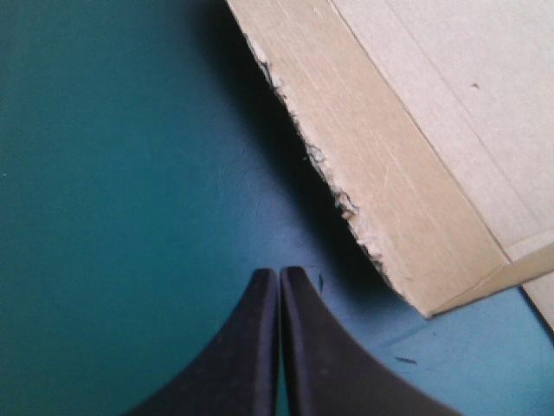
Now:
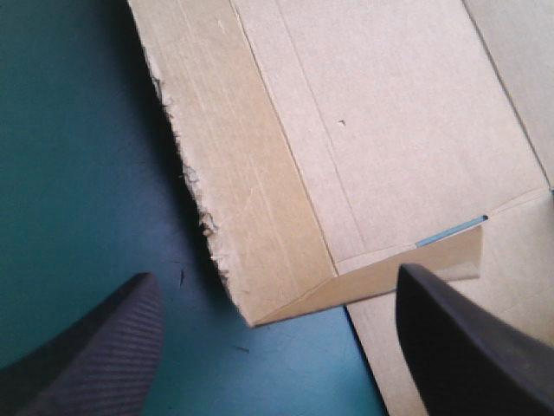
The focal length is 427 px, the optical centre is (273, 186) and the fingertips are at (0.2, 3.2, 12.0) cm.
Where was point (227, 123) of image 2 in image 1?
[344, 100]
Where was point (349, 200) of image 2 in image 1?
[505, 172]
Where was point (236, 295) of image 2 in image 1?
[398, 282]
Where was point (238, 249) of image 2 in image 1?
[387, 230]
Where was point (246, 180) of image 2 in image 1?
[378, 156]
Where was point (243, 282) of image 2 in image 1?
[403, 268]
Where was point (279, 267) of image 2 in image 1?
[440, 250]
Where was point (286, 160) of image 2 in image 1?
[417, 137]
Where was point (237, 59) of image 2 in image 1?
[340, 41]
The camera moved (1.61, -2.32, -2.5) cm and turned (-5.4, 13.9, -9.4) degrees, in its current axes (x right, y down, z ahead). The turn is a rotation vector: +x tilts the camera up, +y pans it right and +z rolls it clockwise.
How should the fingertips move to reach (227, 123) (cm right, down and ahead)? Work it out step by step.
Match in image 1: (344, 100)
Lens distortion: small
Corrected for the turn = (344, 100) rotated by (5.4, -13.9, 9.4) degrees = (257, 63)
Parallax in y = 63 − 123 = -60 px
Pixels from centre = 63 − 186 = -123 px
Depth = (focal length × move down − pixels from centre × move ahead) ÷ parallax = (427 × (-2.32) − (-123) × (-2.5)) ÷ (-60) = (-990.64 − 307.5) ÷ (-60) = -1298.14 ÷ (-60) = 21.6 cm
Right of the camera = (x − centre x) × depth ÷ focal length = (227 − 273) × 21.6 ÷ 427 = -2.3 cm
Down from the camera = (y − centre y) × depth ÷ focal length = (123 − 186) × 21.6 ÷ 427 = -3.2 cm
Offset = (right, down, depth) − fingertips = (-2.3, -3.2, 21.6) − (0.2, 3.2, 12.0) = (-2.5, -6.4, 9.6) cm
Between the fingers? no
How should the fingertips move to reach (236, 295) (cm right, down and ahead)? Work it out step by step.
Match in image 1: (398, 282)
Lens distortion: small
Corrected for the turn = (398, 282) rotated by (5.4, -13.9, 9.4) degrees = (277, 248)
Parallax in y = 248 − 295 = -47 px
Pixels from centre = 248 − 186 = 62 px
Depth = (focal length × move down − pixels from centre × move ahead) ÷ parallax = (427 × (-2.32) − 62 × (-2.5)) ÷ (-47) = (-990.64 − (-155)) ÷ (-47) = -835.64 ÷ (-47) = 17.8 cm
Right of the camera = (x − centre x) × depth ÷ focal length = (236 − 273) × 17.8 ÷ 427 = -1.5 cm
Down from the camera = (y − centre y) × depth ÷ focal length = (295 − 186) × 17.8 ÷ 427 = 4.5 cm
Offset = (right, down, depth) − fingertips = (-1.5, 4.5, 17.8) − (0.2, 3.2, 12.0) = (-1.7, 1.3, 5.8) cm
Between the fingers? no
